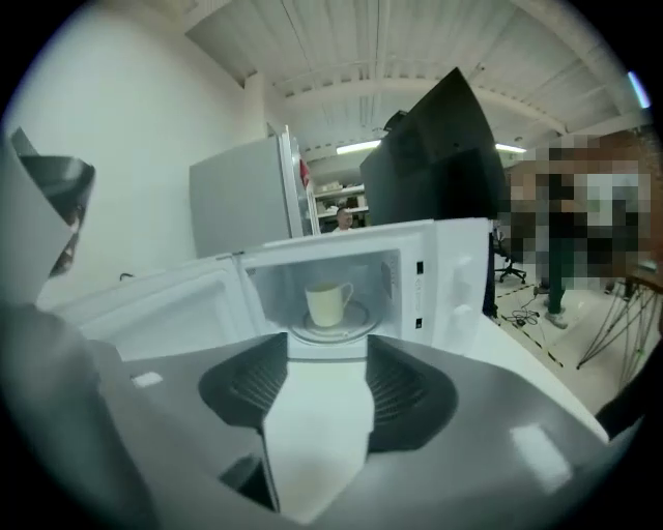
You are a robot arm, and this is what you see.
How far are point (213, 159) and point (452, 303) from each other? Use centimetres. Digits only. 99.4
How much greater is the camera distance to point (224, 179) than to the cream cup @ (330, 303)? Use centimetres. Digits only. 24.3
